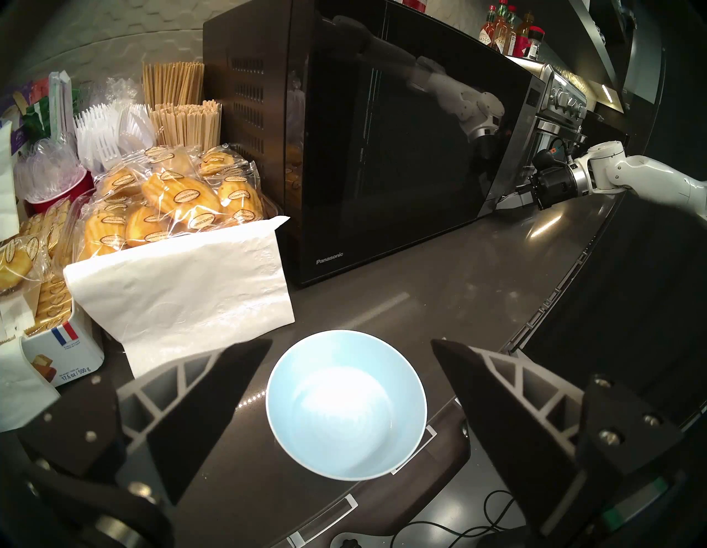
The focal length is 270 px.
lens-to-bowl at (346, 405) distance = 22.9 centimeters
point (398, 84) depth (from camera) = 24.3 centimeters
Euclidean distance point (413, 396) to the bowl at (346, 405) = 6.0 centimeters
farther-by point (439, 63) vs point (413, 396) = 5.0 centimeters
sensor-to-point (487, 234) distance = 53.9 centimeters
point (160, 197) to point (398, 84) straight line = 24.9 centimeters
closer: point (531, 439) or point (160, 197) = point (531, 439)
